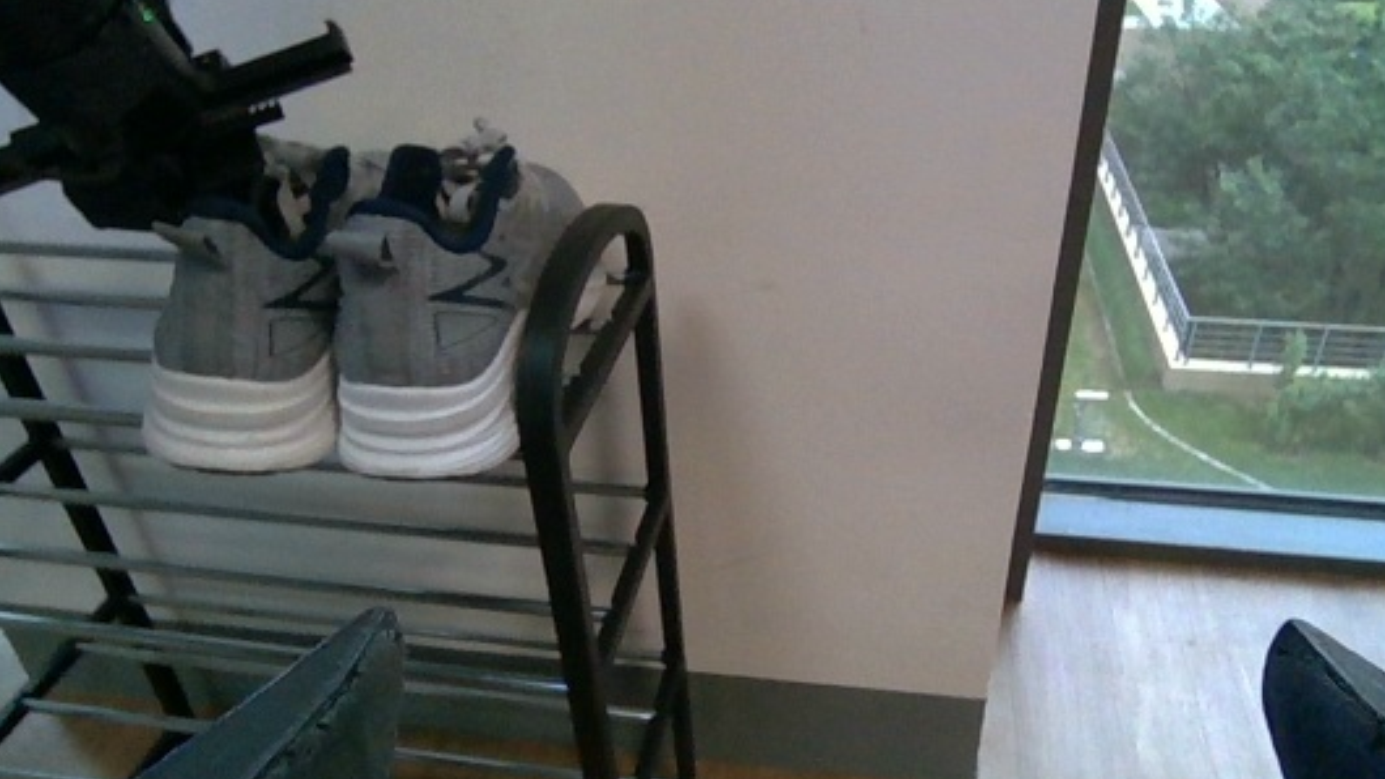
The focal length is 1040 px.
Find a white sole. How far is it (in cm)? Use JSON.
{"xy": [207, 424], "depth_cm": 43.5}
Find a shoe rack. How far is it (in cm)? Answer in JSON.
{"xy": [150, 589], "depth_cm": 82.4}
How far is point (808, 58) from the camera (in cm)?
55.1
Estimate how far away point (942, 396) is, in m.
0.661
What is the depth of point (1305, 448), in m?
1.149
